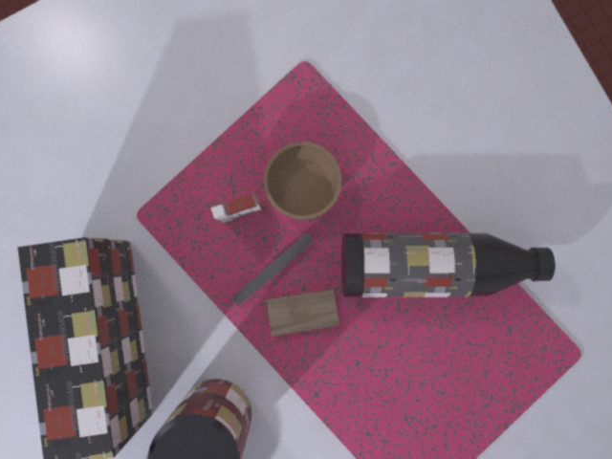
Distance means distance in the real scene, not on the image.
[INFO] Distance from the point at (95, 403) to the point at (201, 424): 8 cm
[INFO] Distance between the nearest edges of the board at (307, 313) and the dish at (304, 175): 7 cm
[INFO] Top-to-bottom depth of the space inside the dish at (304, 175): 2 cm
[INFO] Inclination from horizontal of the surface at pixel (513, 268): 24°
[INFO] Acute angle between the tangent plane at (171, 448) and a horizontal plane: 0°
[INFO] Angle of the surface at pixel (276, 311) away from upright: 90°
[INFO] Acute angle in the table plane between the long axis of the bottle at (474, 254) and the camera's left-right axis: 0°
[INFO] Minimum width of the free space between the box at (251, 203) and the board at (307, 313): 8 cm
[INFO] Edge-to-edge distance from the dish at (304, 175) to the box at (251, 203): 1 cm
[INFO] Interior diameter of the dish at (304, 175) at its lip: 6 cm
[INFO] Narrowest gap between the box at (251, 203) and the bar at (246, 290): 4 cm
